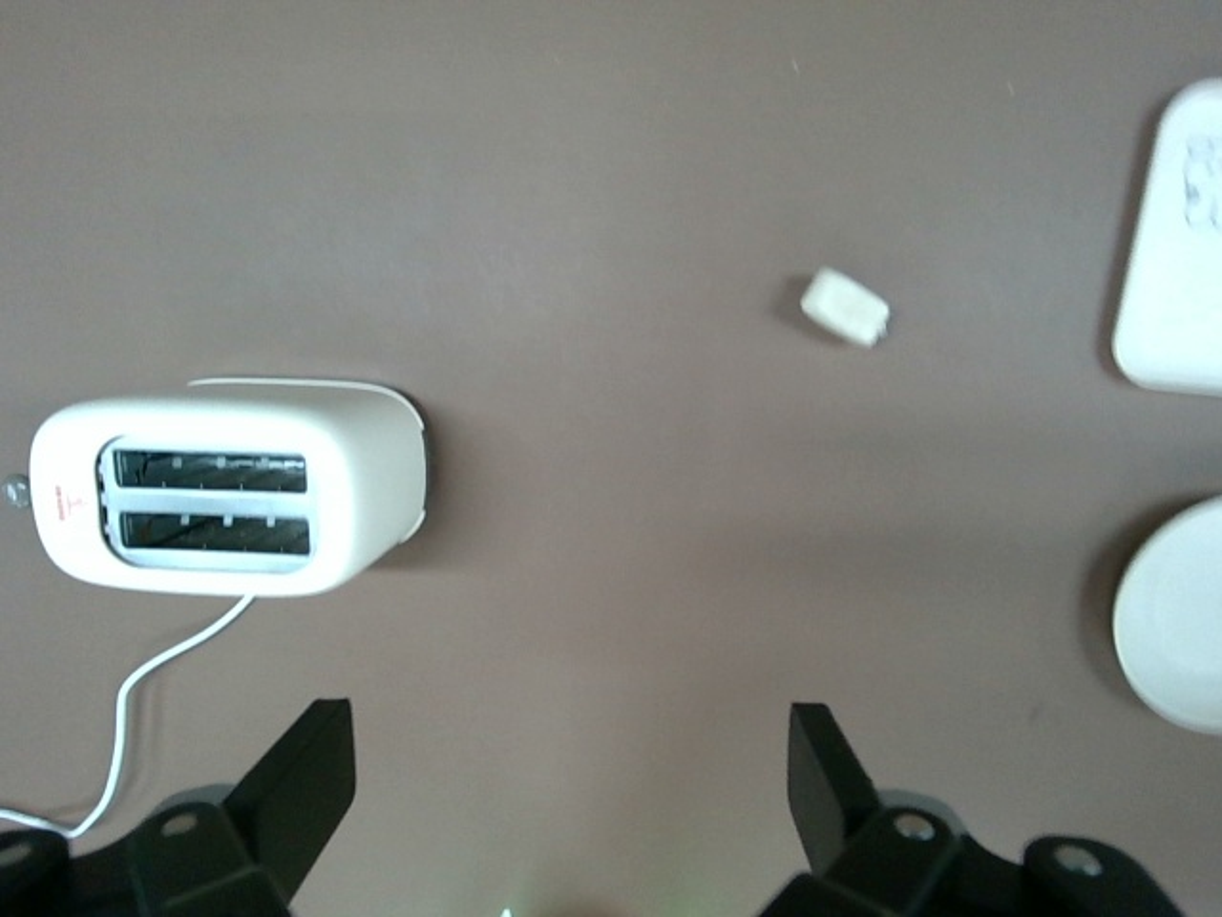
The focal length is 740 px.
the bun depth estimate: 54.6 centimeters
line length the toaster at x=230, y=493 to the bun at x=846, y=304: 45.6 centimeters
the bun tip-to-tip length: 6.9 centimeters
